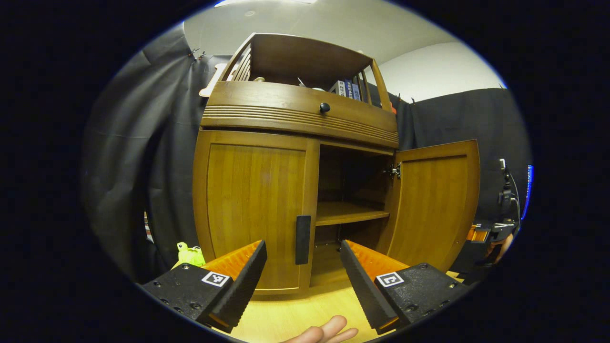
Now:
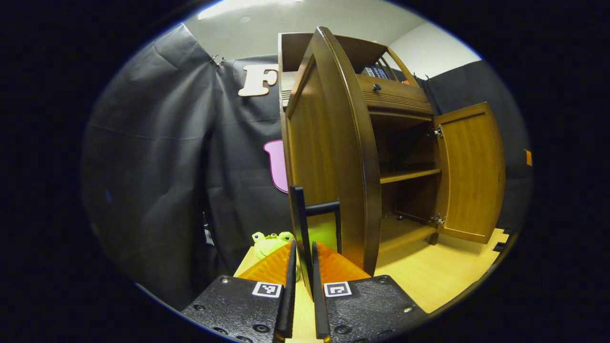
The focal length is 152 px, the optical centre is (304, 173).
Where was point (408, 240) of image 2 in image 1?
[336, 279]
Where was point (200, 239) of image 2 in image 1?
[140, 236]
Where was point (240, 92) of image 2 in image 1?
[200, 92]
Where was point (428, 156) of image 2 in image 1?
[380, 194]
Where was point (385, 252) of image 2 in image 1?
[307, 286]
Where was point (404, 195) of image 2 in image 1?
[347, 227]
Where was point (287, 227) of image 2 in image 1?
hidden
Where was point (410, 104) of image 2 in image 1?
[368, 133]
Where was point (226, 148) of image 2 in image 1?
[174, 149]
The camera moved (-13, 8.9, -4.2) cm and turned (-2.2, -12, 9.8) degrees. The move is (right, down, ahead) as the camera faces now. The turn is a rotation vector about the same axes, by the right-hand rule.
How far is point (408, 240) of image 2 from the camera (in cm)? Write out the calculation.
In image 1: (336, 279)
Lens distortion: too large to triangulate
Estimated depth: about 42.6 cm
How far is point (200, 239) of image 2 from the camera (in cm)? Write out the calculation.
In image 1: (140, 236)
Lens distortion: too large to triangulate
Estimated depth: about 47.2 cm
